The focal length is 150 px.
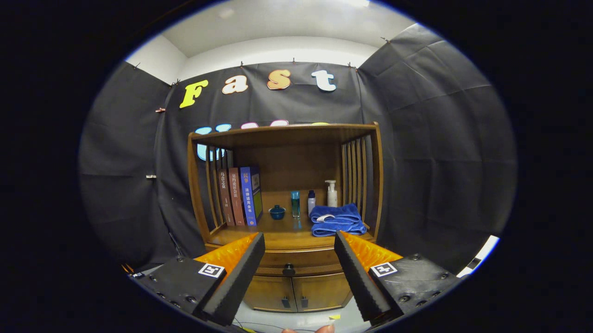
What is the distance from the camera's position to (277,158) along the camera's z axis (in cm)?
70.6

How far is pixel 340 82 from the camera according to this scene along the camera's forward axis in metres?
1.085

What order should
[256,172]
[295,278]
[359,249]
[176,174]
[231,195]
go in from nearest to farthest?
1. [359,249]
2. [295,278]
3. [231,195]
4. [256,172]
5. [176,174]

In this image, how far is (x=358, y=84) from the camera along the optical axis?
3.631 ft

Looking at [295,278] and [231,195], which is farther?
[231,195]

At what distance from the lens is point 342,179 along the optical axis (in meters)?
0.718

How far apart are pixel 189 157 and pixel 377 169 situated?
0.538 m

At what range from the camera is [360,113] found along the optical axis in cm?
109.2

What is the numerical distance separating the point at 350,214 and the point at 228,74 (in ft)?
5.042

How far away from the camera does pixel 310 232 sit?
1.602 ft

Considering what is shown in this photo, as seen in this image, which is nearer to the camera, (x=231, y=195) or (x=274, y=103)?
(x=231, y=195)

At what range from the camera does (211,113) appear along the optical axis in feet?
3.200

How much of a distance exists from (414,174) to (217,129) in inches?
54.75

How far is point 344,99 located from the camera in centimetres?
108.0

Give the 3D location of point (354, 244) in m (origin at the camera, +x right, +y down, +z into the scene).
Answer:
(0.046, 0.070, 0.108)

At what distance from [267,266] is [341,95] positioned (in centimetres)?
135.9

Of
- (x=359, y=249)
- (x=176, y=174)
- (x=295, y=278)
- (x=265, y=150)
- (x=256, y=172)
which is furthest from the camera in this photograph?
(x=176, y=174)

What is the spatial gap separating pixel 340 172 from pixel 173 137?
4.380 ft

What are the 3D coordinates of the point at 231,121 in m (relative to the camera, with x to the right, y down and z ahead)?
(-0.510, -0.437, 0.998)

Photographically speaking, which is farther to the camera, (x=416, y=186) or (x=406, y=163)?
(x=406, y=163)

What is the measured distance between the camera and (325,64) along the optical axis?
1.083m

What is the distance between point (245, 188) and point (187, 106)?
1.162m

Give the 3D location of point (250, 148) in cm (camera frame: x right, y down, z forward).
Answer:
(-23.1, -13.2, 68.2)
